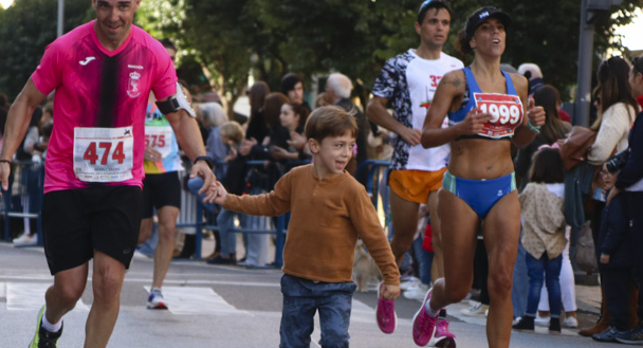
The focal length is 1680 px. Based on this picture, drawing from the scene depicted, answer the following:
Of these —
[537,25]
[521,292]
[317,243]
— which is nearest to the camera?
[317,243]

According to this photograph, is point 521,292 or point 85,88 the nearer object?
point 85,88

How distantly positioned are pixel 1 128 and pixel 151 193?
33.6 ft

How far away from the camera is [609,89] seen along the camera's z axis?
12.3 meters

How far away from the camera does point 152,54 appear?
7420 millimetres

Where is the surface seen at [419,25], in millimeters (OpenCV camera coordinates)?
(604, -916, 10463)

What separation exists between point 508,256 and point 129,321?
3806 millimetres

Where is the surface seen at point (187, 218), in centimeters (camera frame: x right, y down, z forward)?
(-152, 50, 1903)

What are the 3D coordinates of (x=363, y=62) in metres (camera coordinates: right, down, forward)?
(0.87, -2.32, 35.31)

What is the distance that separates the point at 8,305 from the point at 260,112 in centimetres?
603

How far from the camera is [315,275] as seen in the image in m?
7.14

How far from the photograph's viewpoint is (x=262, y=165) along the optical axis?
57.0 feet

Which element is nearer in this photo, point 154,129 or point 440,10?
point 440,10

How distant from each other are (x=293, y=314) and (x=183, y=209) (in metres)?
12.0

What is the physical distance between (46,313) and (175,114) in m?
1.08

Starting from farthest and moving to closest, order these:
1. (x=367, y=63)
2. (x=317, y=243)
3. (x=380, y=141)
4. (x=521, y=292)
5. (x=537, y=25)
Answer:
1. (x=367, y=63)
2. (x=537, y=25)
3. (x=380, y=141)
4. (x=521, y=292)
5. (x=317, y=243)

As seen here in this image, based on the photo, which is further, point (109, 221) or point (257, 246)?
point (257, 246)

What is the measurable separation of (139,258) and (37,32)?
37657 millimetres

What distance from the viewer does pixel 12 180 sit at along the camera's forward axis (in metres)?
22.1

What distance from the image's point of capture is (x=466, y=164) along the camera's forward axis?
8.73m

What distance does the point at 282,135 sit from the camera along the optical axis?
55.8 ft

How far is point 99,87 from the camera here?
7.29m

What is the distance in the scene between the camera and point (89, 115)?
7.30 m
